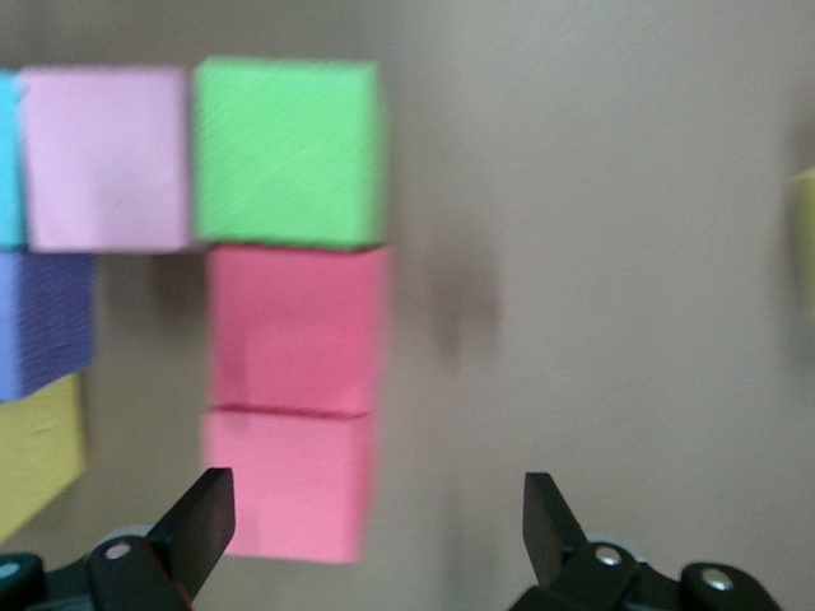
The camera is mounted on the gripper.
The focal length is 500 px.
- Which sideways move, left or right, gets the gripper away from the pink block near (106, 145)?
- right
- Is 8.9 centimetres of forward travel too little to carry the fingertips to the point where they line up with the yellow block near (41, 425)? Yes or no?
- no
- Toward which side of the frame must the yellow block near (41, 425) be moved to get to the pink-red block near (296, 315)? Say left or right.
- right
